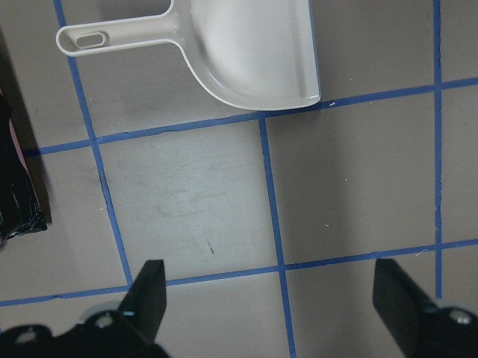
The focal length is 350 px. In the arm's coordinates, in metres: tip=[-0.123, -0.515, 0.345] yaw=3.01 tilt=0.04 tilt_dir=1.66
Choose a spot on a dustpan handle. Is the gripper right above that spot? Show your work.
Dustpan handle: at (77, 40)
Where the gripper would land: (256, 147)
Gap right in the picture ≈ -0.193 m
Gap up in the picture ≈ 0.133 m
Picture right, in the arm's axes = (cos(yaw), sin(yaw)) = (cos(3.01), sin(3.01)) = (-0.991, 0.131)
Picture up, in the arm's axes = (-sin(yaw), cos(yaw)) = (-0.131, -0.991)
Move = gap right × picture right + gap up × picture up = -0.193 × (-0.991, 0.131) + 0.133 × (-0.131, -0.991) = (0.174, -0.157) m
New position = tip + move = (-0.123, -0.515) + (0.174, -0.157) = (0.051, -0.672) m
Length of the move = √(0.174² + (-0.157)²) = 0.234 m
Lined up (within 0.02 m)? 0.234 ≥ 0.02, so no
